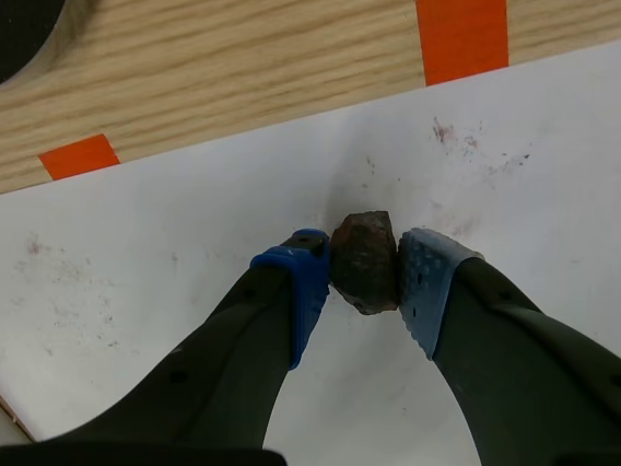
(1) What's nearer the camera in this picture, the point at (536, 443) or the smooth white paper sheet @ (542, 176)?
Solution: The point at (536, 443).
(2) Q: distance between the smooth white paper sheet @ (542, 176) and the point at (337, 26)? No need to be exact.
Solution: 67 mm.
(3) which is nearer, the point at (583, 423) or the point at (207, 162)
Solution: The point at (583, 423).
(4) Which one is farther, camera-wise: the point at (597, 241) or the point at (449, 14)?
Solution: The point at (597, 241).
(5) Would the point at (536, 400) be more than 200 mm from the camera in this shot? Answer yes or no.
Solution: No.
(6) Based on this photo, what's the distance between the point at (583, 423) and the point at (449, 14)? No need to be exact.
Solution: 88 mm.
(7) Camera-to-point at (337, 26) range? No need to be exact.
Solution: 101 mm.
